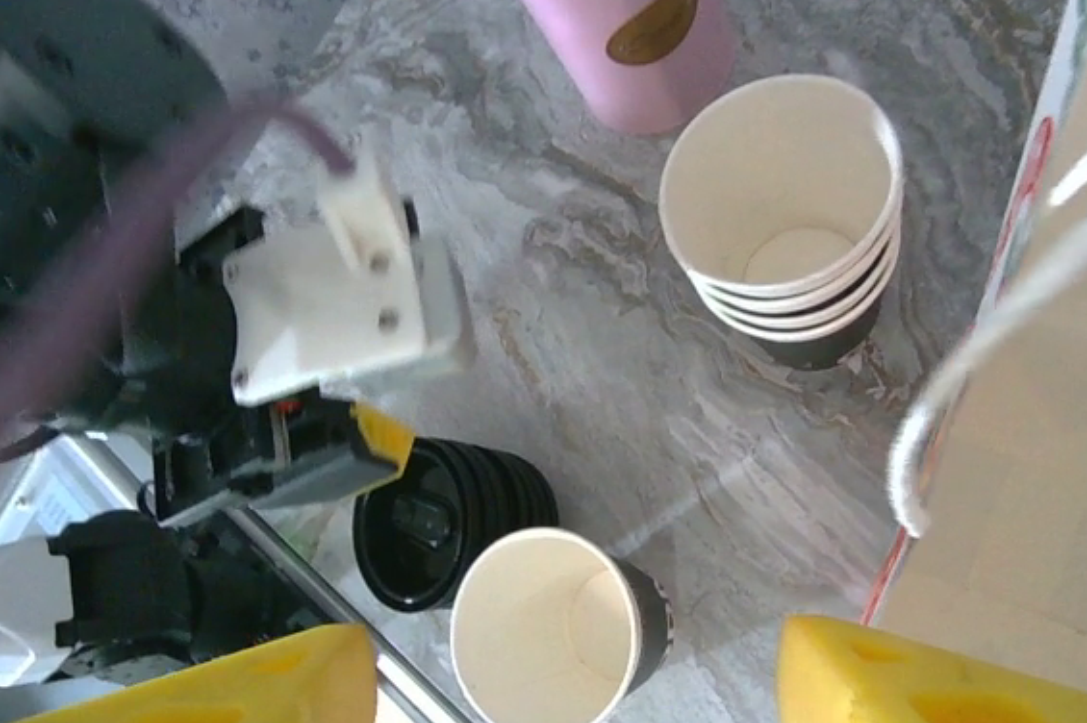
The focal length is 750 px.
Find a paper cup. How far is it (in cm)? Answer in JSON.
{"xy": [558, 625], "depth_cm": 41.7}
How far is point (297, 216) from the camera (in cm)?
60.8
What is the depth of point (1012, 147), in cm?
40.0
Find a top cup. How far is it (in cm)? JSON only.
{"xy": [782, 187], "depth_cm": 34.3}
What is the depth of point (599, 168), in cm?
50.3
